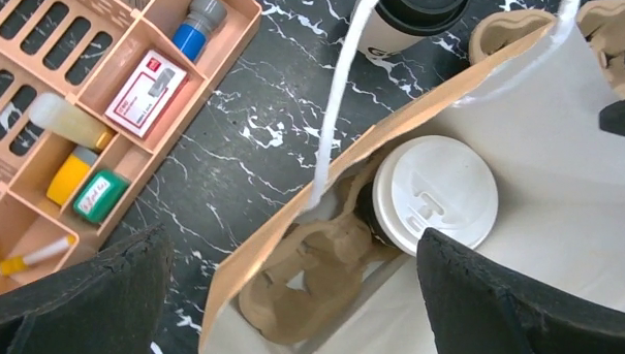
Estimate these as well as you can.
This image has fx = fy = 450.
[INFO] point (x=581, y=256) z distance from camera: 247 millimetres
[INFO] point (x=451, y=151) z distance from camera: 322 millimetres
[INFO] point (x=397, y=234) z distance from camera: 312 millimetres
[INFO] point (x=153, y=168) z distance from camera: 400 millimetres
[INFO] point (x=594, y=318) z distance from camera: 73 millimetres
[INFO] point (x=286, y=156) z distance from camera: 438 millimetres
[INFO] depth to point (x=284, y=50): 444 millimetres
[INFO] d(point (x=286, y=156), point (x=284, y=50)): 106 millimetres
